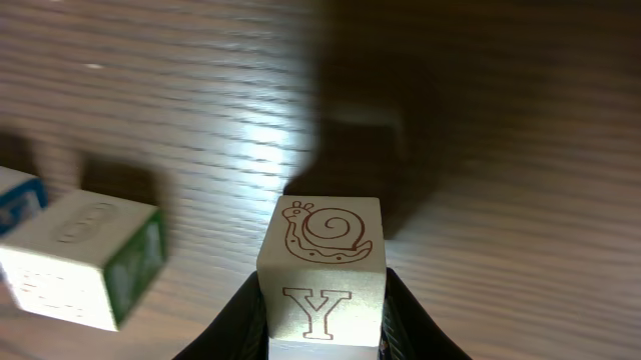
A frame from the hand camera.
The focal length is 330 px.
Looking at this photo, is the surface at x=157, y=293 farther from the camera than the surface at x=328, y=335?
A: Yes
B: No
Answer: A
Say the depth of the surface at x=18, y=24.
A: 85 mm
B: 52 mm
Answer: A
I'd like the distance from the camera to the surface at x=263, y=197.
A: 51 mm
B: 26 mm
C: 102 mm
Answer: C
Compute the norm of the vector from the surface at x=157, y=293 to the surface at x=263, y=197.
A: 40 mm
B: 72 mm
C: 132 mm
D: 240 mm
Answer: B
how far between the surface at x=46, y=122 and the surface at x=294, y=123
A: 78 mm
B: 44 mm
C: 14 mm
D: 25 mm
Answer: A
